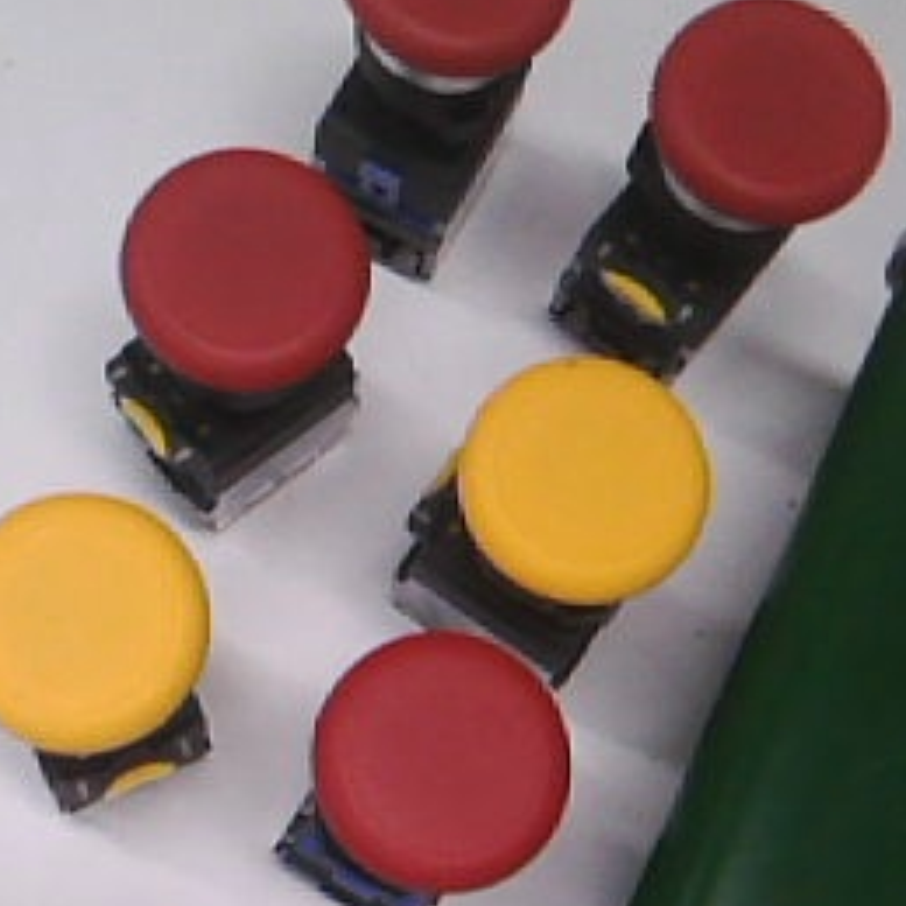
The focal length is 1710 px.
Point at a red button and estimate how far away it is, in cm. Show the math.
Location: (439, 757)
Opposite edges: (440, 634), (440, 890)
Size in the image = 890 - 634 = 256 px
Actual size ≈ 3.8 cm
Depth = focal length · actual size / size in the image = 1710 · 3.8 / 256 = 25.4 cm
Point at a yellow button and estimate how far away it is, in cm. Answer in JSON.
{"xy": [82, 599], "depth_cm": 25.0}
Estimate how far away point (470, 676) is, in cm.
25.2
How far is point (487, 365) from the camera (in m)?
0.34
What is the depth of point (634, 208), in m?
0.31
